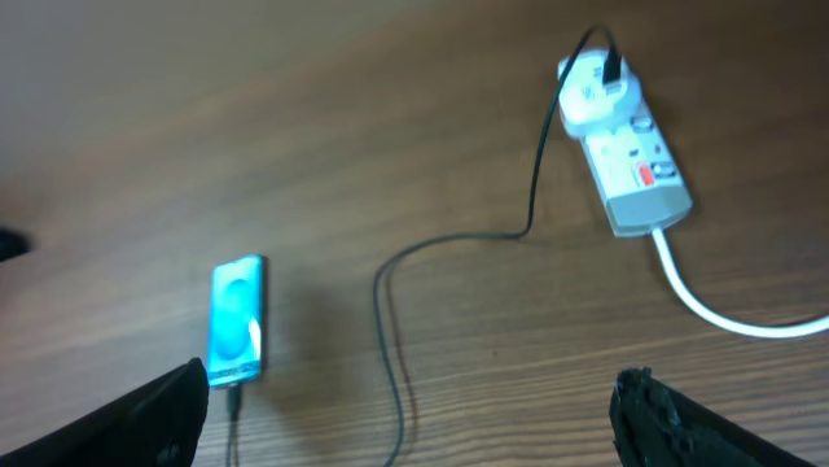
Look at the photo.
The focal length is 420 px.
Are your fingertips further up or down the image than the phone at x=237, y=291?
In the image, the fingertips appear further down.
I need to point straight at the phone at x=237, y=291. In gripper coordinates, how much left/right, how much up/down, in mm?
The gripper should go 204 mm to the left and 194 mm down.
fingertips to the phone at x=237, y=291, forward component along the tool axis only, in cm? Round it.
Approx. 34 cm.
